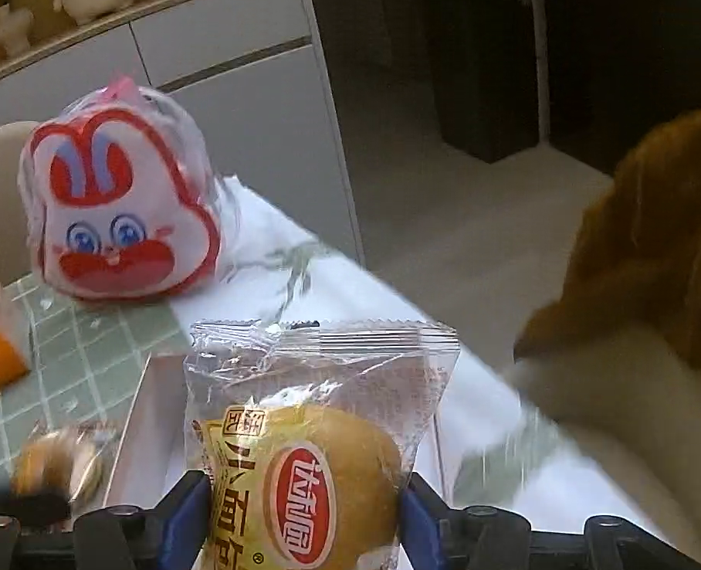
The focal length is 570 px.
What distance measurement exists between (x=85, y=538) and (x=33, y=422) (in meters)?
0.451

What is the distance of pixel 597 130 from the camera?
2.027 metres

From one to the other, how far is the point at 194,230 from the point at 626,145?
1880 mm

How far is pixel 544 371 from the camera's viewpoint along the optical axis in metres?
0.725

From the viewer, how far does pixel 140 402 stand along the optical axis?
36.6 cm

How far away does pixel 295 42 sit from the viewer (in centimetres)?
134.5

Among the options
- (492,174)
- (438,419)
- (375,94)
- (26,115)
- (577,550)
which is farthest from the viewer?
(375,94)

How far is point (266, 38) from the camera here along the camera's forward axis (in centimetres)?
130.4

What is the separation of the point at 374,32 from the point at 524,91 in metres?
1.118

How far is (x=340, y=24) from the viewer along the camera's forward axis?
2934mm

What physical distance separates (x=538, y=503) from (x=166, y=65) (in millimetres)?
1224

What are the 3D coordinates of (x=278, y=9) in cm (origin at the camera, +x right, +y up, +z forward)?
(-16.0, 67.1, 127.9)

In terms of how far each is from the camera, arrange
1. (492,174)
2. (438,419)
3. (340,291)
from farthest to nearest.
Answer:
(492,174) > (340,291) > (438,419)

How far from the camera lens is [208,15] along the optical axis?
3.974 feet

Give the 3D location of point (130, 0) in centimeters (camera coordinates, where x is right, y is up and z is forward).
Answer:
(-52.3, 72.4, 123.8)

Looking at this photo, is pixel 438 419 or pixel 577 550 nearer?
pixel 577 550

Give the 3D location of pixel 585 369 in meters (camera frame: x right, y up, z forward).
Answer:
(0.299, -0.100, 0.683)

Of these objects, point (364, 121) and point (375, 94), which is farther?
point (375, 94)

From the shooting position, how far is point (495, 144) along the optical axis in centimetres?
226.5

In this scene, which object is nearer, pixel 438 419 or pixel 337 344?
pixel 337 344

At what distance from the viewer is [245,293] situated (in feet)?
1.776

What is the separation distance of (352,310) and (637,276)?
0.334 m

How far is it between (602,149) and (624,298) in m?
1.682
